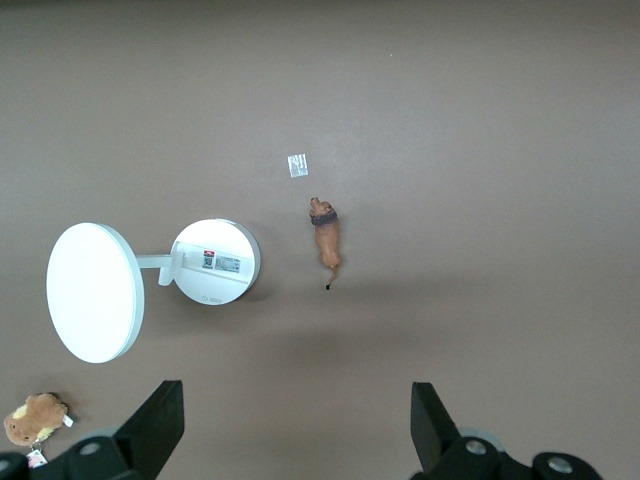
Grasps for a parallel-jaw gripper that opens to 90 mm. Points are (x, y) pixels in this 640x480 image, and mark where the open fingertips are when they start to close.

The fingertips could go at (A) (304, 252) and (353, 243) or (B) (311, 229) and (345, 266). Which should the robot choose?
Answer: A

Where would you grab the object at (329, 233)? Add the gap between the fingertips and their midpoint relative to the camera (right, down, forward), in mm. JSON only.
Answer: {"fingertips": [[302, 219], [345, 212]], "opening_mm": 57, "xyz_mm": [1, -37, 509]}

